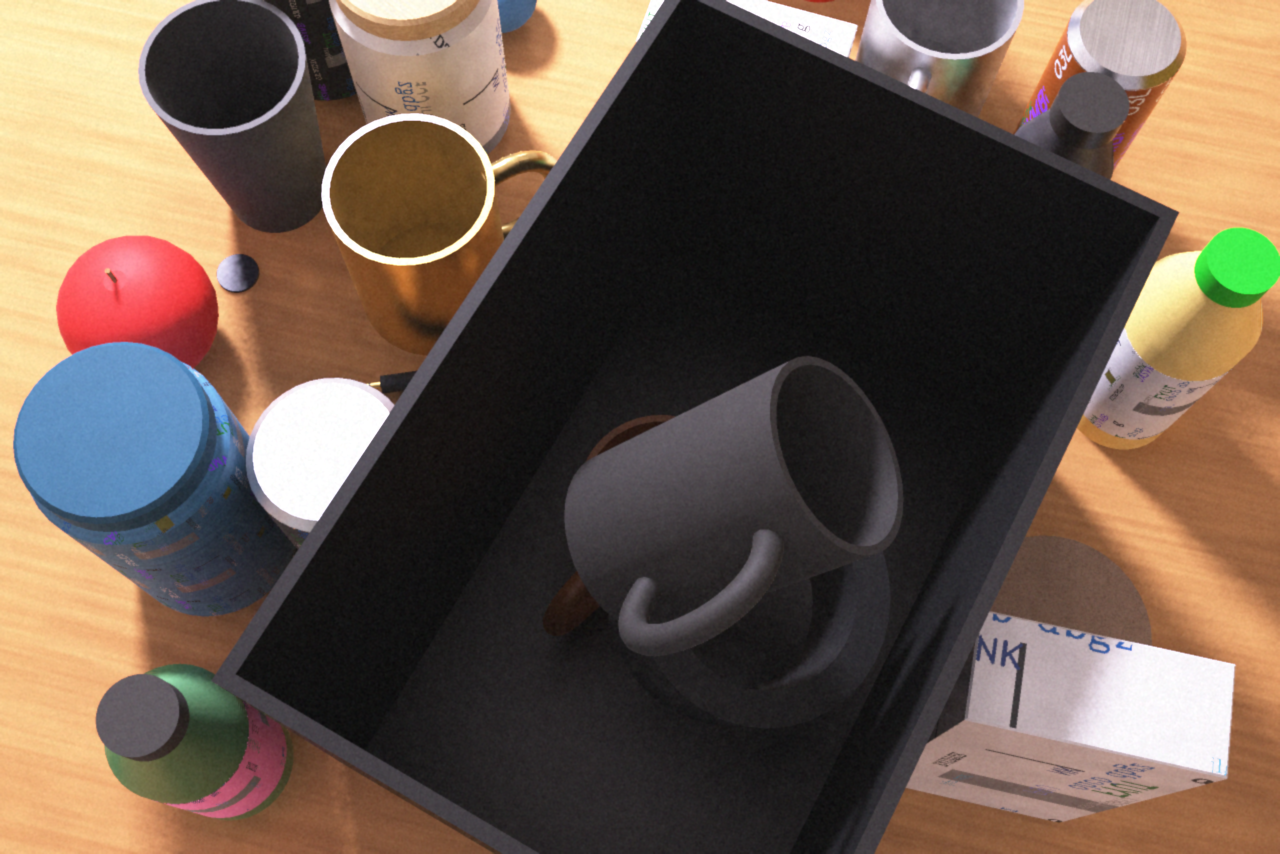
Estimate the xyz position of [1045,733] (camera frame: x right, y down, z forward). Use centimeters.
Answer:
(13.4, 10.1, 45.7)

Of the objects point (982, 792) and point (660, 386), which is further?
point (660, 386)

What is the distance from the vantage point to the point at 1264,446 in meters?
0.691

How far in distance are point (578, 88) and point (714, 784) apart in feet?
1.234

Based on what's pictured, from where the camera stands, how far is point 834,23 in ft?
2.339

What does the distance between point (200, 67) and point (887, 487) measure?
0.405 meters

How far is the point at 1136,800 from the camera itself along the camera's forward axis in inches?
20.82

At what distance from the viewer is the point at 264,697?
0.423 m

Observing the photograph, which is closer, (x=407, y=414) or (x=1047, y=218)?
(x=407, y=414)

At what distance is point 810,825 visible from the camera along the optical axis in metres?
0.590

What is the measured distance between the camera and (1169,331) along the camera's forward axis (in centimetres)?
58.7

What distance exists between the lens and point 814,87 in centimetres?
52.4

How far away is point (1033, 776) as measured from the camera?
0.530 meters

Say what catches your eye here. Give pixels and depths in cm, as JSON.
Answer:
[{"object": "bottle", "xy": [1182, 337], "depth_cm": 58.4}]

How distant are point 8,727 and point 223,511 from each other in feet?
0.586

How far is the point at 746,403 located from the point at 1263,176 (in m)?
0.447

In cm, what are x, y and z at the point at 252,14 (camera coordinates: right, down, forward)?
(-18.1, -19.2, 64.7)

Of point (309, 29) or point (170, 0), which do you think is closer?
point (309, 29)
